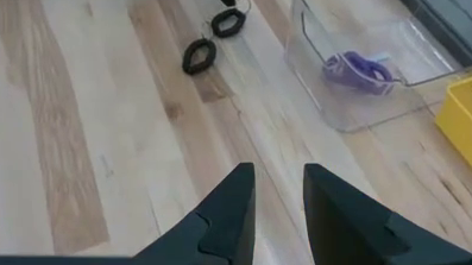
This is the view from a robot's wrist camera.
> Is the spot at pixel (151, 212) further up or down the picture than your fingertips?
Down.
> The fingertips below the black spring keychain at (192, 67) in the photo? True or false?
True.
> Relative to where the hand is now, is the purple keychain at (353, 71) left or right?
Right.
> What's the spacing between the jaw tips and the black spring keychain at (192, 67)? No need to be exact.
14 inches.
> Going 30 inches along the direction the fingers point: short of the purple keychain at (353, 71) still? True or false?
False.
